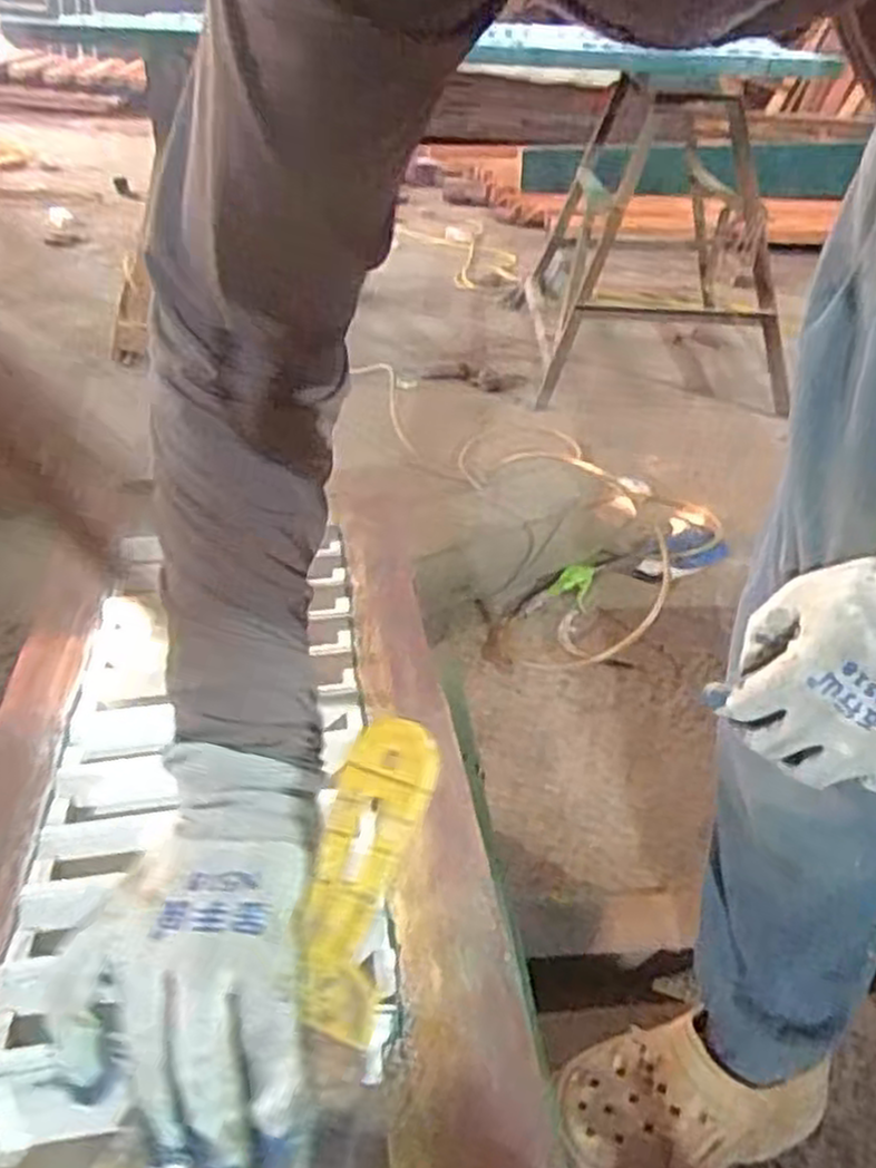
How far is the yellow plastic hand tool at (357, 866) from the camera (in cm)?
34.1
